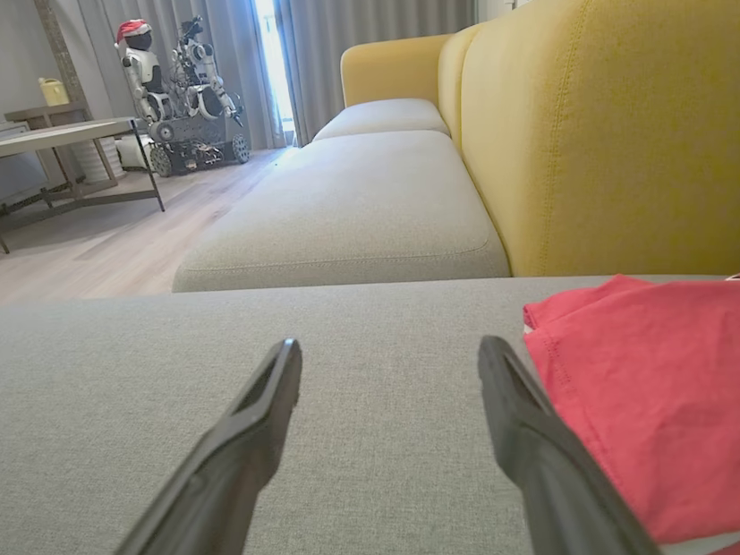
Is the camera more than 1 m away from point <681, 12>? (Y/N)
N.
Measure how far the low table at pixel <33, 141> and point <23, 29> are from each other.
1.58 m.
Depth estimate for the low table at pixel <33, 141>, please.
1.96 m.
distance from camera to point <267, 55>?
3.64 m.
